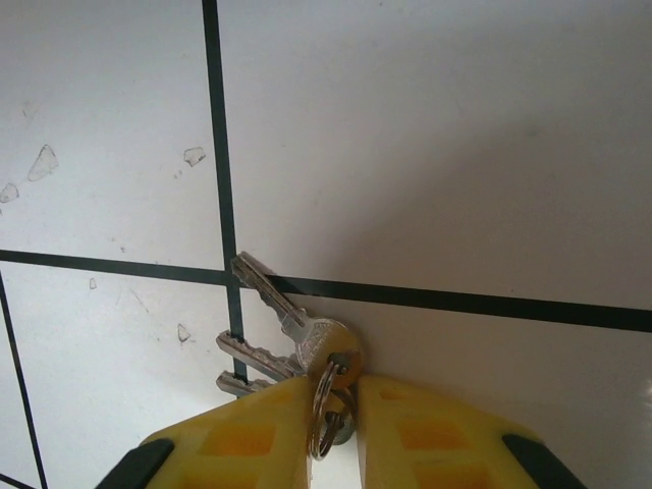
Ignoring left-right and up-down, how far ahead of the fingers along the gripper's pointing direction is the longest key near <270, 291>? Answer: About 1.3 cm, forward only.
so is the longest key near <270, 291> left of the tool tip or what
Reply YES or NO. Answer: YES
